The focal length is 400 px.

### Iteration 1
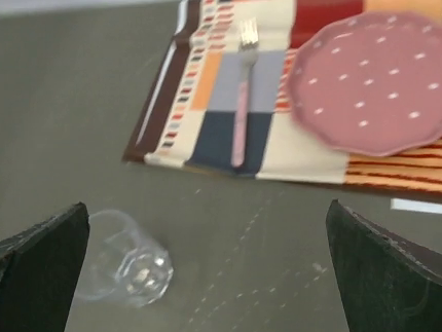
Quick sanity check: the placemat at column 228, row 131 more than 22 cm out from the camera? yes
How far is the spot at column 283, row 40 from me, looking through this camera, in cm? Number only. 53.4
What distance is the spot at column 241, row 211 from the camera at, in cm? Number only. 44.2

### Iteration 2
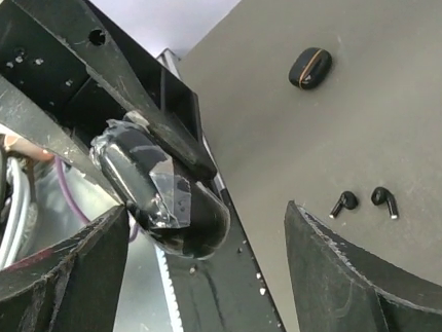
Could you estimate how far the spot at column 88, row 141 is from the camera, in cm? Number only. 18.5
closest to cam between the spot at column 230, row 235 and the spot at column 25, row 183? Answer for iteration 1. spot at column 230, row 235
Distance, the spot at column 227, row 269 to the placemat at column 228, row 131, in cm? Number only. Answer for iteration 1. 16.9
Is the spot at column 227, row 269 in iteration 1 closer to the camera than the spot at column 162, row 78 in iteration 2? no
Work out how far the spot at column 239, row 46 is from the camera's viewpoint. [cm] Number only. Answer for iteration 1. 55.3
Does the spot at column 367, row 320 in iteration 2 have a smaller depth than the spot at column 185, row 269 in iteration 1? yes
